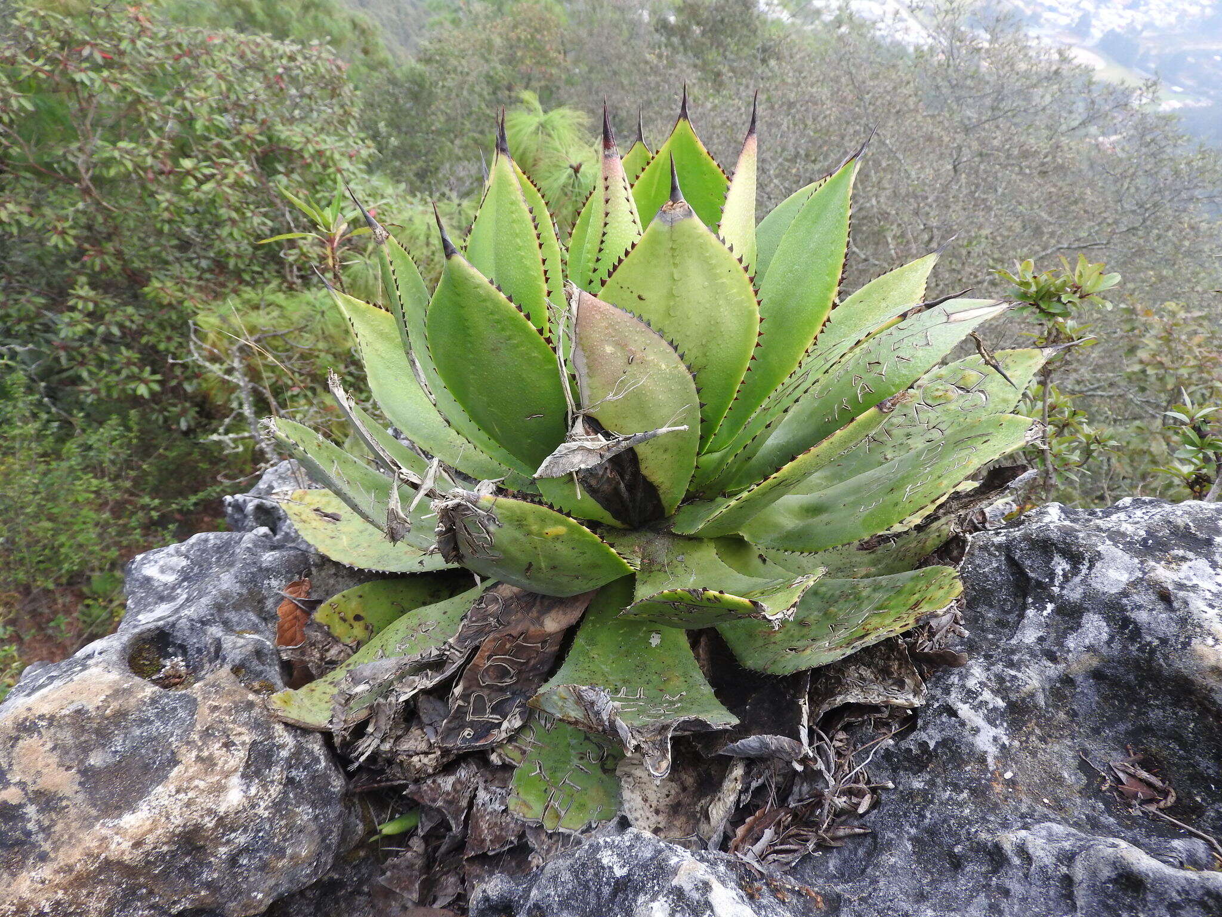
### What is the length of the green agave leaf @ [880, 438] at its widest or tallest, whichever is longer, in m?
0.345 metres

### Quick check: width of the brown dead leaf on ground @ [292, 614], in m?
0.031 metres

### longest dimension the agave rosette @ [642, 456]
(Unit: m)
0.651 metres

